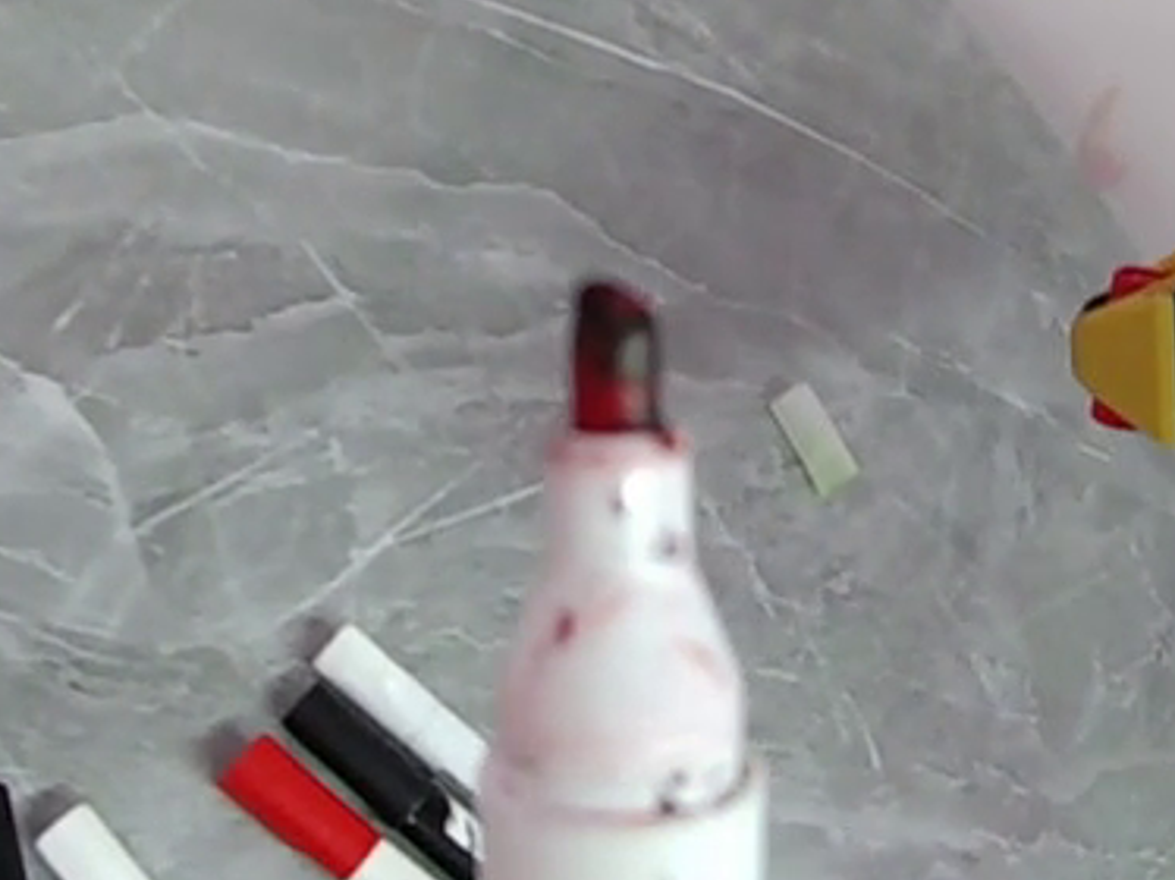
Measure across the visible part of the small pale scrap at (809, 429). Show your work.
Physical span ≈ 3.7 cm
Edge pixels: (789, 391), (840, 485)
Span in the image = sqrt((840 - 789)^2 + (485 - 391)^2) = 107 px
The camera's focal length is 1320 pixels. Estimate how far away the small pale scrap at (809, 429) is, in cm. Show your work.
Distance from the camera = focal length * physical span / span in the image = 1320 * 3.7 / 107 = 45.6 cm
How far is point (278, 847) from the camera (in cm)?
29.5
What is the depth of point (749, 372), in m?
0.458
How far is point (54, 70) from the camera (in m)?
0.367
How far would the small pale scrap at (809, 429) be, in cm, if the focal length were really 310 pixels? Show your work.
Distance from the camera = focal length * physical span / span in the image = 310 * 3.7 / 107 = 10.7 cm
